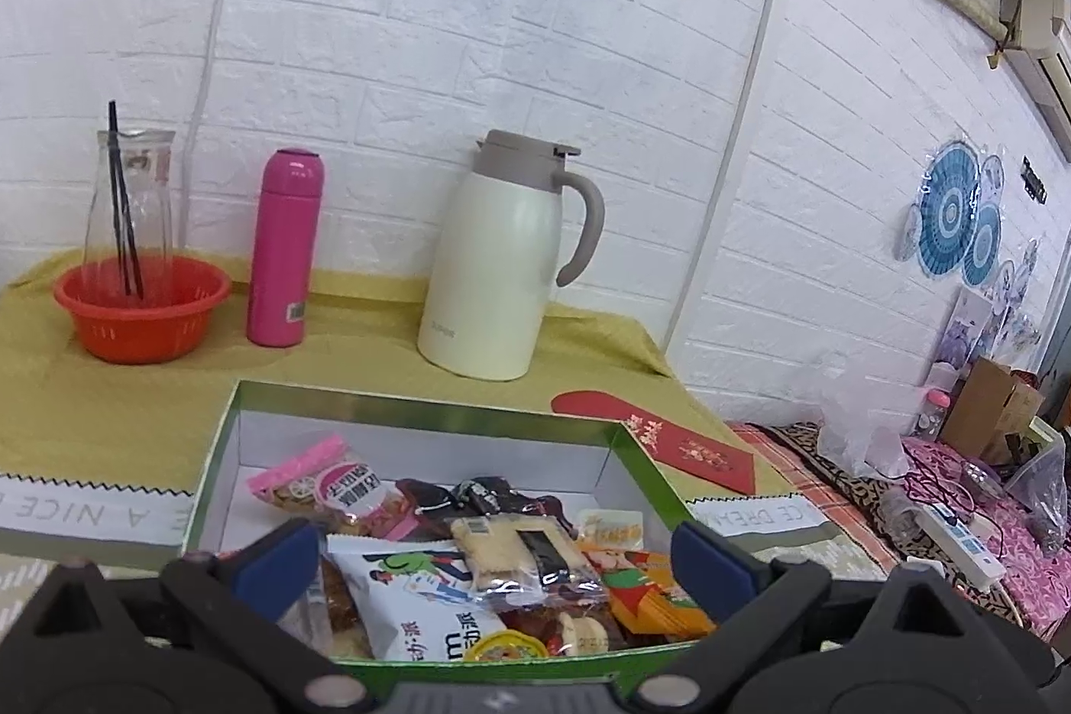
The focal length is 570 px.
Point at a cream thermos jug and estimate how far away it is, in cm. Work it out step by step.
Pixel: (496, 261)
Edges: (473, 378), (549, 142)
Size in the image = √((549 - 473)² + (378 - 142)²) = 248 px
Real size ≈ 25.7 cm
Depth = focal length × real size / size in the image = 570 × 25.7 / 248 = 59.1 cm
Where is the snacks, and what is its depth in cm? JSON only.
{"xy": [488, 567], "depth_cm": 27.2}
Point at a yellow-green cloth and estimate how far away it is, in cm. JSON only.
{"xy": [30, 399], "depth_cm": 33.9}
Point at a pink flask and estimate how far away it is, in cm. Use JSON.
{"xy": [282, 246], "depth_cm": 50.8}
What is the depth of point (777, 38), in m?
0.629
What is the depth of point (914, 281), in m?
0.955
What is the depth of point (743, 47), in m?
0.631
